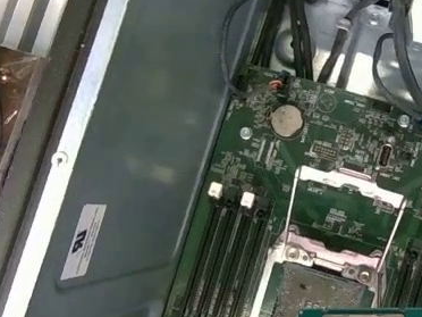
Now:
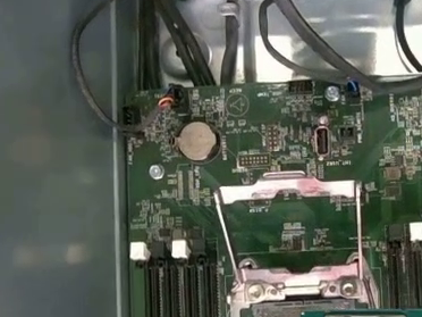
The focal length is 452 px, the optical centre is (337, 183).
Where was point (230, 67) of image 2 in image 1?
[329, 70]
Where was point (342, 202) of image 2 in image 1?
[381, 208]
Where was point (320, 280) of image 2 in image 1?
[345, 261]
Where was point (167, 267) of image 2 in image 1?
[231, 210]
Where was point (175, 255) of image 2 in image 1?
[242, 203]
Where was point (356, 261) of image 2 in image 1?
[378, 257]
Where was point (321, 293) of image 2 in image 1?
[341, 272]
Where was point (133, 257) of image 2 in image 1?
[209, 193]
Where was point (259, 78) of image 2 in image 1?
[348, 87]
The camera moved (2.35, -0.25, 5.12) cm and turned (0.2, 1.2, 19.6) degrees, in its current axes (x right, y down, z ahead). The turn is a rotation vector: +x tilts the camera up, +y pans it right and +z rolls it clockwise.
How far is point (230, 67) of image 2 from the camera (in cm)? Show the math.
In image 1: (329, 70)
Lens distortion: small
With the camera's turn undone = (329, 70) rotated by (-0.2, -1.2, -19.6) degrees = (283, 82)
Shift in x = 283 - 230 = 53 px
Pixels from centre = 283 - 337 = -54 px
Depth = (focal length · move right - pixels from centre · move ahead) / shift = (452 · 2.35 - (-54) · 5.12) / 53 = (1062.2 - (-276.48)) / 53 = 1338.68 / 53 = 25.3 cm
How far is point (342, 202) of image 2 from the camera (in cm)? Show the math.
In image 1: (381, 208)
Lens distortion: small
With the camera's turn undone = (381, 208) rotated by (-0.2, -1.2, -19.6) degrees = (378, 195)
Shift in x = 378 - 342 = 36 px
Pixels from centre = 378 - 337 = 41 px
Depth = (focal length · move right - pixels from centre · move ahead) / shift = (452 · 2.35 - 41 · 5.12) / 36 = (1062.2 - 209.92) / 36 = 852.28 / 36 = 23.7 cm
